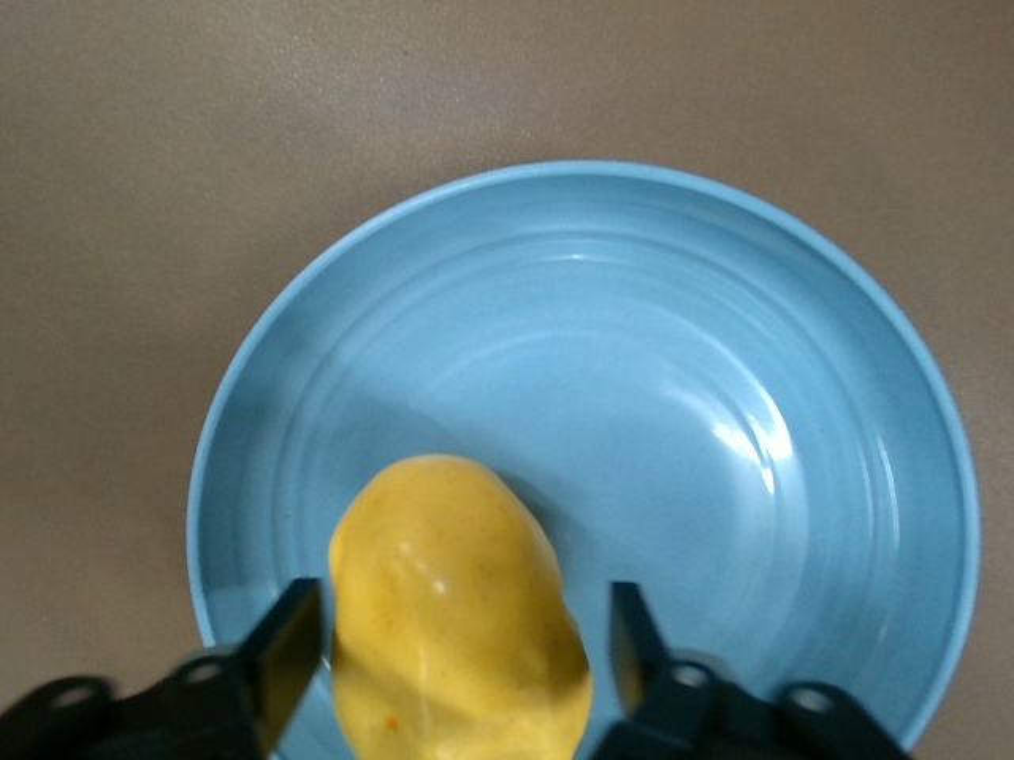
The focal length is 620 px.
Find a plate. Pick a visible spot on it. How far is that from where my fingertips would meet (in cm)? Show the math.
Where the fingertips would meet: at (470, 605), depth ≈ 16.4 cm
Plate: at (723, 423), depth ≈ 16.9 cm
Ahead = object depth - fingertip depth = 16.9 - 16.4 = 0.5 cm
Right of the fingertips ≈ 6.9 cm
Down from the fingertips ≈ -4.8 cm
Distance = √(ahead² + right² + down²) = √(0.5² + 6.9² + (-4.8)²) = 8.4 cm
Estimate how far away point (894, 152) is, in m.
0.161
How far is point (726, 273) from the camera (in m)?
0.156
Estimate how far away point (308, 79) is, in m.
0.163
